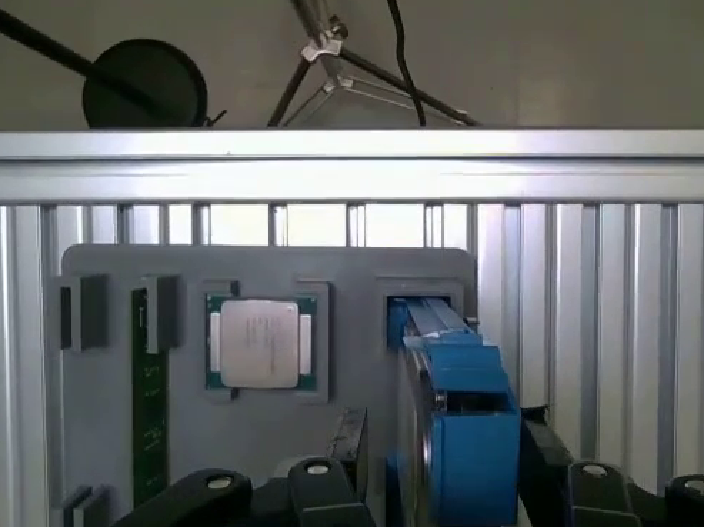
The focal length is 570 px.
**Question:** Tell me which of point (32, 90) and the green memory stick @ (149, 390) is more distant from the lens.
Options: the green memory stick @ (149, 390) | point (32, 90)
**Answer:** point (32, 90)

**Question:** Tell me which of point (373, 34) and point (140, 337) is more distant from the lens.
Options: point (373, 34) | point (140, 337)
**Answer:** point (373, 34)

**Question:** Depth to point (284, 292), please.
Options: 44.4 centimetres | 28.6 centimetres | 18.4 centimetres | 11.9 centimetres
**Answer:** 28.6 centimetres

